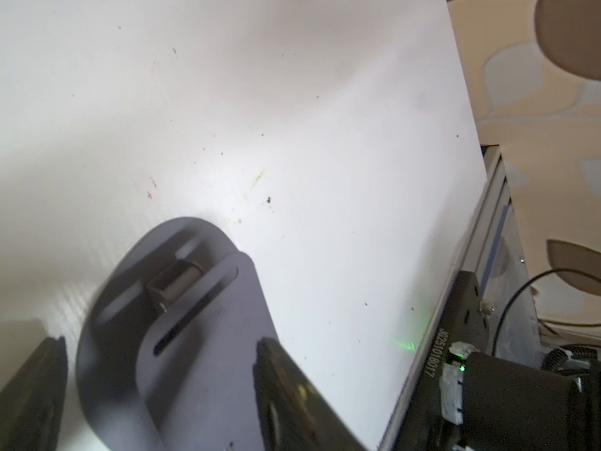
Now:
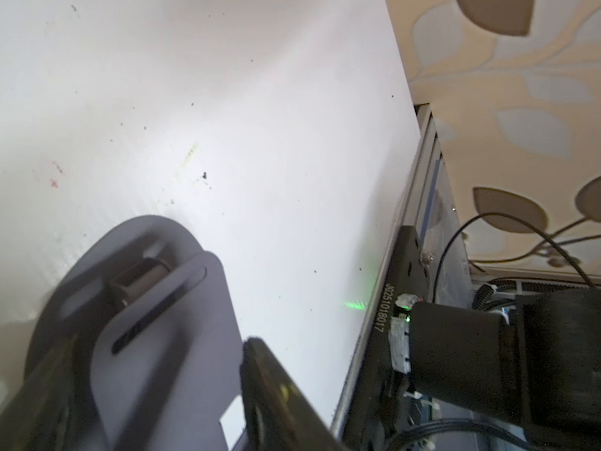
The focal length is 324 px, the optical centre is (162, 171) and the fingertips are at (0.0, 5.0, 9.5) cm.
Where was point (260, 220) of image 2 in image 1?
[315, 247]
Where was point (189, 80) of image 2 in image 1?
[263, 112]
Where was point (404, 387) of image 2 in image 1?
[455, 439]
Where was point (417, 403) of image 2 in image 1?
out of view
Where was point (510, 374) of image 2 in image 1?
[580, 444]
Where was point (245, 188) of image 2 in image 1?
[304, 215]
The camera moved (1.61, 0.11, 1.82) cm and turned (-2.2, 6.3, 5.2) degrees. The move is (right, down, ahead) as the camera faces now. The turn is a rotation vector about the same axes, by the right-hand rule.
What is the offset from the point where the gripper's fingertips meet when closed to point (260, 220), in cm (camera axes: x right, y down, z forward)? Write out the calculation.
Same point in image 1: (315, 247)
Lens distortion: small
Corrected for the turn = (315, 247) rotated by (2.2, -6.3, -5.2) degrees = (278, 219)
Shift in x = 278 - 260 = 18 px
Pixels from centre = 278 - 162 = 116 px
Depth = (focal length × move right - pixels from centre × move ahead) / shift = (324 × 1.61 - 116 × 1.82) / 18 = (521.64 - 211.12) / 18 = 310.52 / 18 = 17.3 cm
Right of the camera ≈ 5.2 cm
Down from the camera ≈ 2.4 cm
Offset = (right, down, depth) - fingertips = (5.2, 2.4, 17.3) - (0.0, 5.0, 9.5) = (5.2, -2.6, 7.8) cm
Is that point where the fingertips would close? no
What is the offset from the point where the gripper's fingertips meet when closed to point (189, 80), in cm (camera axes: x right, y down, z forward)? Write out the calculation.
Same point in image 1: (263, 112)
Lens distortion: small
Corrected for the turn = (263, 112) rotated by (2.2, -6.3, -5.2) degrees = (220, 94)
Shift in x = 220 - 189 = 31 px
Pixels from centre = 220 - 162 = 58 px
Depth = (focal length × move right - pixels from centre × move ahead) / shift = (324 × 1.61 - 58 × 1.82) / 31 = (521.64 - 105.56) / 31 = 416.08 / 31 = 13.4 cm
Right of the camera ≈ 1.1 cm
Down from the camera ≈ -3.5 cm
Offset = (right, down, depth) - fingertips = (1.1, -3.5, 13.4) - (0.0, 5.0, 9.5) = (1.1, -8.5, 3.9) cm
Is that point where the fingertips would close? no
